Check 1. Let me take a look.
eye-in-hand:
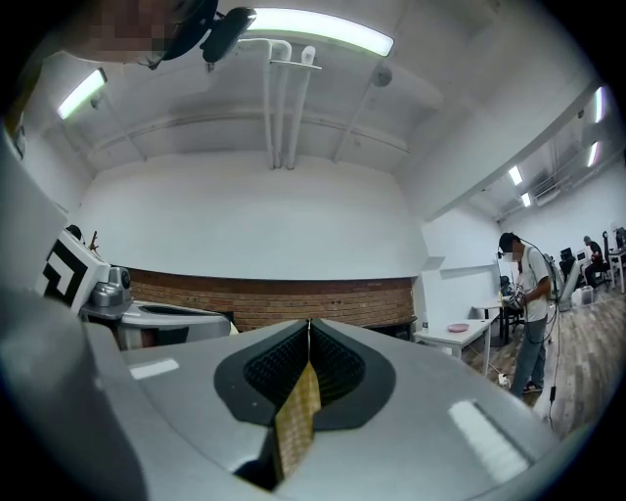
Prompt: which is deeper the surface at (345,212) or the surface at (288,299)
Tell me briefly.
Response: The more distant is the surface at (345,212).

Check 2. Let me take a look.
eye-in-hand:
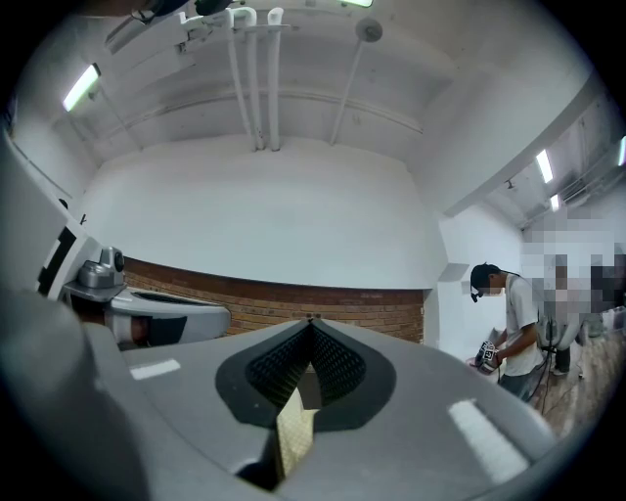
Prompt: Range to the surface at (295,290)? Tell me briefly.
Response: The depth is 1.13 metres.

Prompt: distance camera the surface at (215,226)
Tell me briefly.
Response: Roughly 1.06 metres from the viewpoint.

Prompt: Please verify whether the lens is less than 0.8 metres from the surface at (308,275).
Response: no

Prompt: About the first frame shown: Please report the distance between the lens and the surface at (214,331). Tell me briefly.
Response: Estimated at 0.11 metres.

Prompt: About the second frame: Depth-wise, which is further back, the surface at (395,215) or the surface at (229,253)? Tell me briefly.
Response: The farther one is the surface at (395,215).

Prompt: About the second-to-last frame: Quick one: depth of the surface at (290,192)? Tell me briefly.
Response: Close to 1.60 metres.

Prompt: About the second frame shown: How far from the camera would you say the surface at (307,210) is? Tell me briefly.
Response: Estimated at 1.21 metres.

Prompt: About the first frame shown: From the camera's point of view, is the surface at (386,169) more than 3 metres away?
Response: no

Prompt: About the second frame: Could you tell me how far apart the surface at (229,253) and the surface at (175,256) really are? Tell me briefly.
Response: Straight line: 0.49 metres.

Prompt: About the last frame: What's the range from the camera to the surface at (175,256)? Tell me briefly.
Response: 0.93 metres from the camera.

